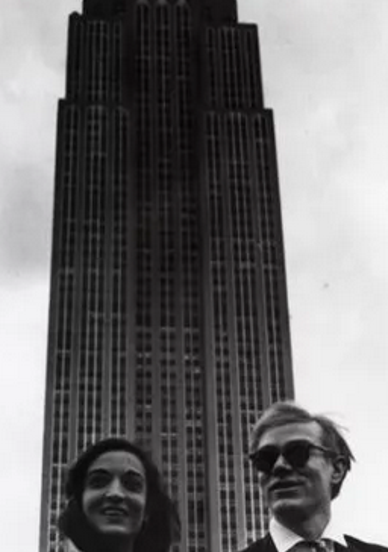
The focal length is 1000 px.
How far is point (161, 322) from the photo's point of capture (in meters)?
11.6

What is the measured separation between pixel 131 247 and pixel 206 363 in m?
7.17

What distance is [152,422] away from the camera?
1093 cm

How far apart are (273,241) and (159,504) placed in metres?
4.95

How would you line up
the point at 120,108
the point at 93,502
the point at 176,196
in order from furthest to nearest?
1. the point at 120,108
2. the point at 176,196
3. the point at 93,502

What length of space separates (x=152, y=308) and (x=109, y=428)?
2.54m

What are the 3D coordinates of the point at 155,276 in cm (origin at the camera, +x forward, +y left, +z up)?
(807, 31, -1)

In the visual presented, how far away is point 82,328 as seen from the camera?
36.9 ft

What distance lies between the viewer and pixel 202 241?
8.45 m

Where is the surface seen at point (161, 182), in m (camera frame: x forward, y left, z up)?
(7.94, 0.26, 0.74)

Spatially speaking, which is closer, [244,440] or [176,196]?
[176,196]

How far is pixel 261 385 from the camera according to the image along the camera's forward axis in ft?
27.3

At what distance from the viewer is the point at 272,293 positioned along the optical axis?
8.76m

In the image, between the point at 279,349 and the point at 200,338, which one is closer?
the point at 279,349

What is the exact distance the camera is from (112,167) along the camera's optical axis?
8582 millimetres

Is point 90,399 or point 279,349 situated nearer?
point 279,349

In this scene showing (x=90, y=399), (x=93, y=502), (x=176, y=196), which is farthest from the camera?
(x=90, y=399)

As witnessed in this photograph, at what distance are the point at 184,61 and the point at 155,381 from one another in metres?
4.67

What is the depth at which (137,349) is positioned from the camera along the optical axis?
11513 mm

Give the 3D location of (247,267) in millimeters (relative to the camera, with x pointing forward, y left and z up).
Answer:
(9153, -488, 75)

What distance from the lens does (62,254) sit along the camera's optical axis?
31.5 feet

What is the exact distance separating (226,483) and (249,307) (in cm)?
231

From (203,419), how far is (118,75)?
4.78 meters
